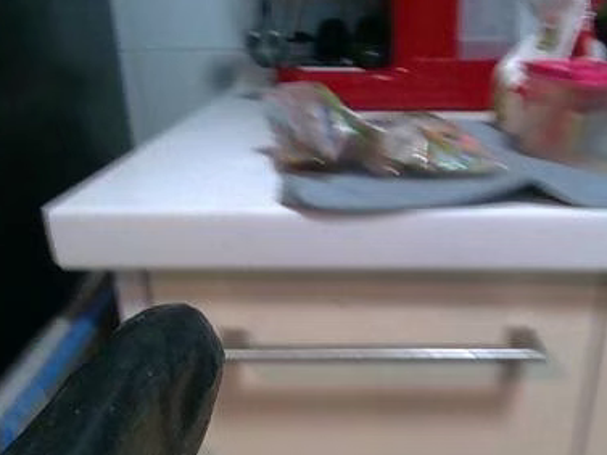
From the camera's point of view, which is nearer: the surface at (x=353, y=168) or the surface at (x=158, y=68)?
The surface at (x=353, y=168)
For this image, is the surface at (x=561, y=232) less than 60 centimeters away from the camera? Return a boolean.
True
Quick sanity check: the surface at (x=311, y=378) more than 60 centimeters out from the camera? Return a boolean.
False
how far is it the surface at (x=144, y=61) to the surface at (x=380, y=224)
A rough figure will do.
67 centimeters
